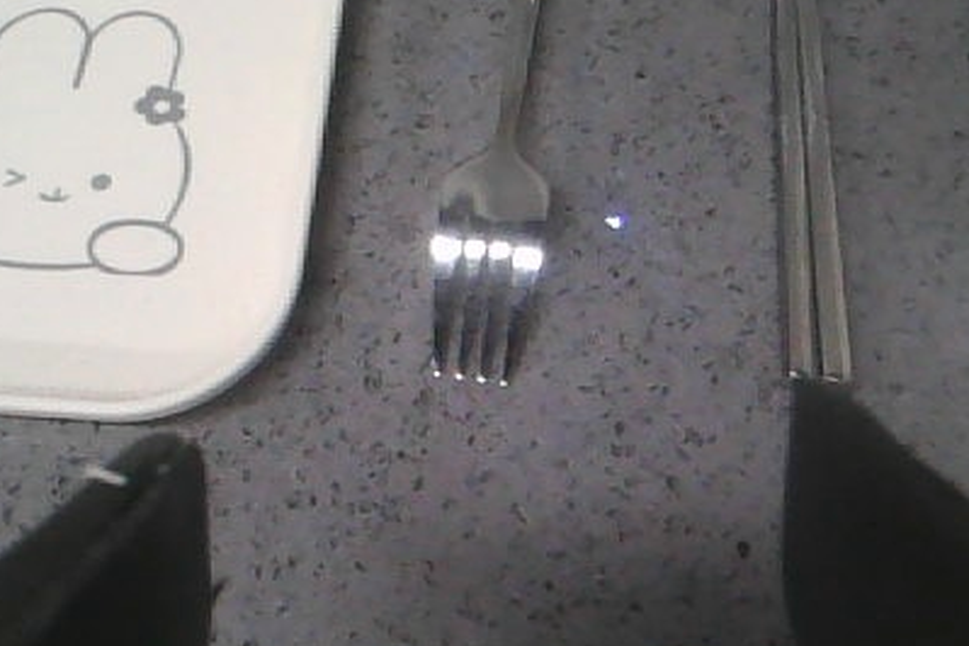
Let me know the depth of the fork. Answer in a sentence. Relative to the camera, the fork sits at a depth of 10.5 in.
